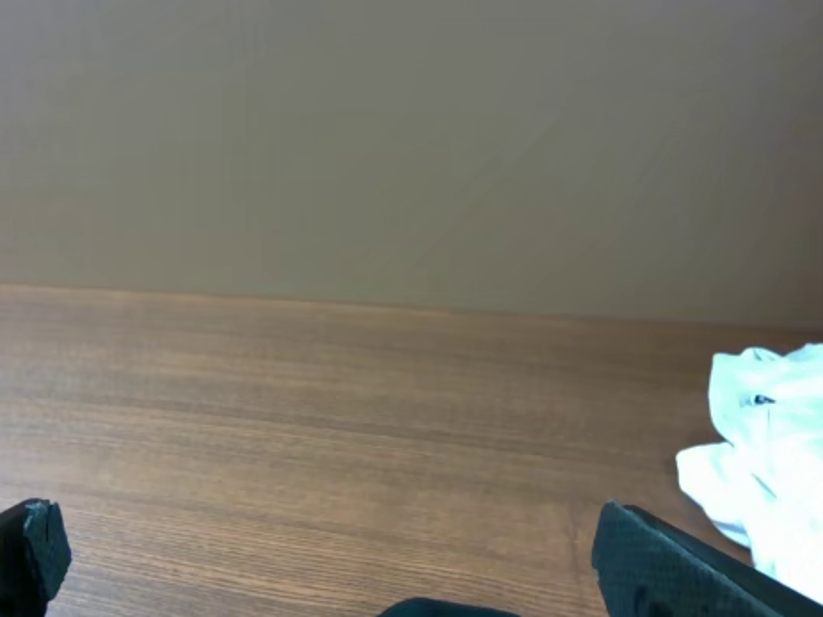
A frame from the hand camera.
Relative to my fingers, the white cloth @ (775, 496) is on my right.
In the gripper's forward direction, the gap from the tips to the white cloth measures 17.2 centimeters.
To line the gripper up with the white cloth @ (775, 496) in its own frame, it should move 24.1 centimeters to the right and 14.6 centimeters down.
